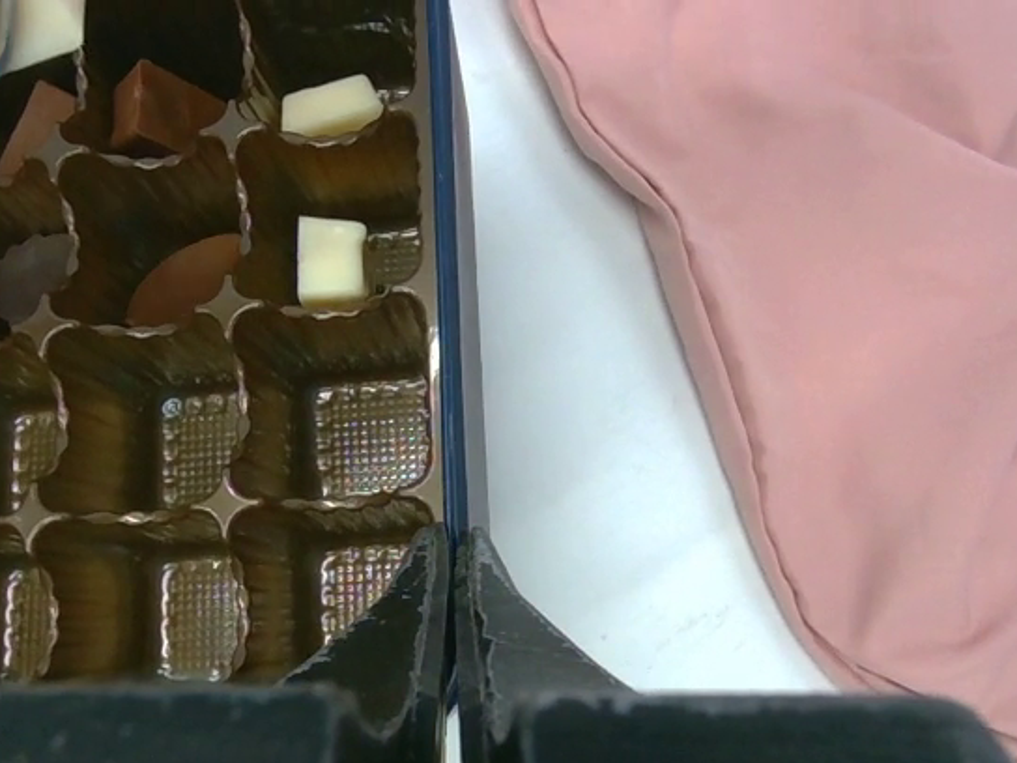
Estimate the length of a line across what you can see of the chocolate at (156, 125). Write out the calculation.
Physical size ≈ 2.2 cm
Edges: (141, 154), (181, 80)
Apparent size = sqrt((181 - 141)^2 + (154 - 80)^2) = 84 px
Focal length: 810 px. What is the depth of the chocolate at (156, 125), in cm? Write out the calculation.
Distance = focal length * physical size / apparent size = 810 * 2.2 / 84 = 21.2 cm
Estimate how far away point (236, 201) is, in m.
0.200
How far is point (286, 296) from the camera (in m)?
0.193
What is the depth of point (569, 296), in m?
0.309
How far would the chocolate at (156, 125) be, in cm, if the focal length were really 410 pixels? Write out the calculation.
Distance = focal length * physical size / apparent size = 410 * 2.2 / 84 = 10.7 cm
